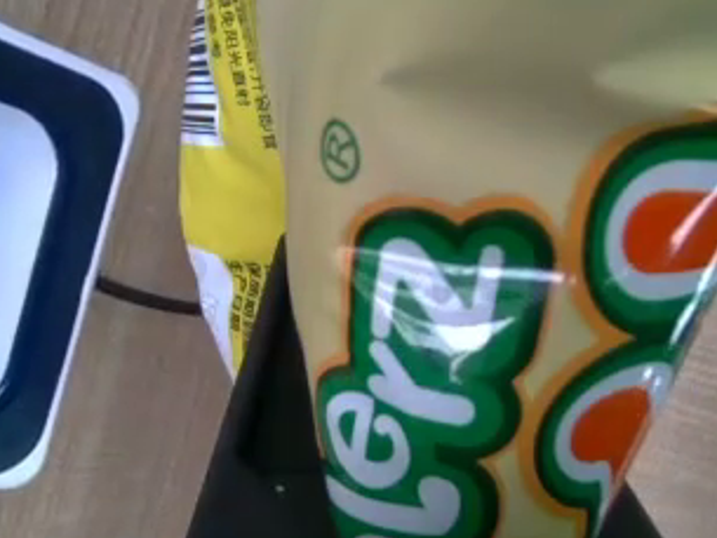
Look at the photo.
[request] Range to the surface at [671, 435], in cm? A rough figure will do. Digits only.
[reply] 32
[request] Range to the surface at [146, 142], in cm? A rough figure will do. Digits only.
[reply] 24
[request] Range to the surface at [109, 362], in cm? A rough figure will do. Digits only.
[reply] 25
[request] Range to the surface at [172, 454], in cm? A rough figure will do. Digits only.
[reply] 29
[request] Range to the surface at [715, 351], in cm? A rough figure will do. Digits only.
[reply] 32
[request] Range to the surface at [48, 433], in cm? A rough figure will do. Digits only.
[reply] 24
